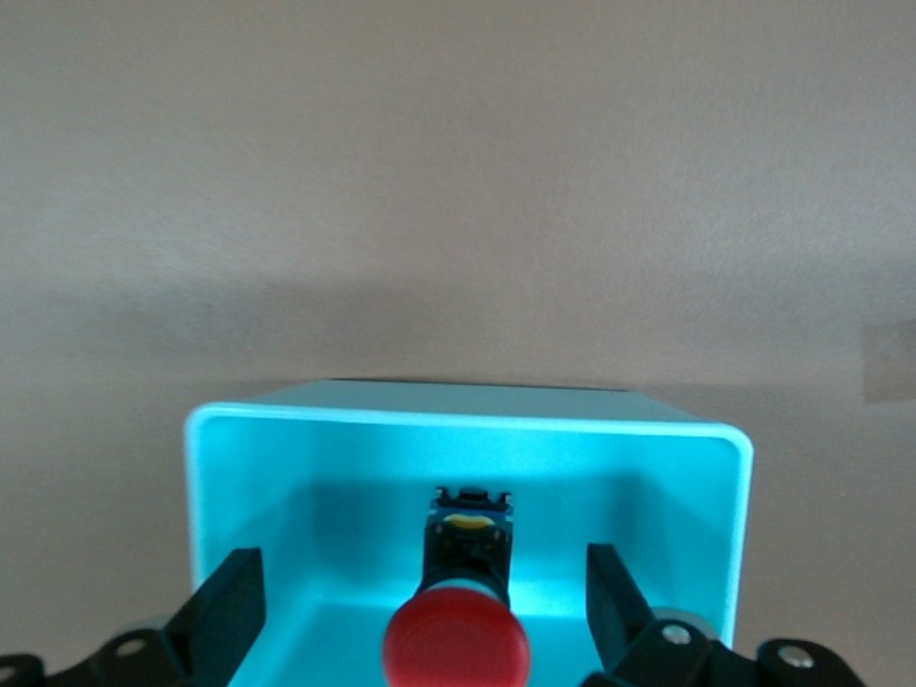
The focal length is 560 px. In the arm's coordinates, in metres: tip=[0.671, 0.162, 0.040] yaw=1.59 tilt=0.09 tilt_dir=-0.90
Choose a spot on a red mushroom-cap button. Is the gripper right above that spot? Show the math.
Red mushroom-cap button: pixel (455, 646)
Going straight down, the gripper lands at: (427, 559)
Error right in the picture ≈ 0.011 m
Error up in the picture ≈ -0.005 m
Picture right, in the arm's axes = (cos(yaw), sin(yaw)) = (cos(1.59), sin(1.59)) = (-0.019, 1.000)
Picture up, in the arm's axes = (-sin(yaw), cos(yaw)) = (-1.000, -0.019)
Move = error right * picture right + error up * picture up = 0.011 * (-0.019, 1.000) + (-0.005) * (-1.000, -0.019) = (0.005, 0.011) m
New position = tip + move = (0.671, 0.162) + (0.005, 0.011) = (0.676, 0.173) m
Length of the move = sqrt(0.005^2 + 0.011^2) = 0.012 m
Lined up (within 0.02 m)? 0.012 < 0.02, so yes
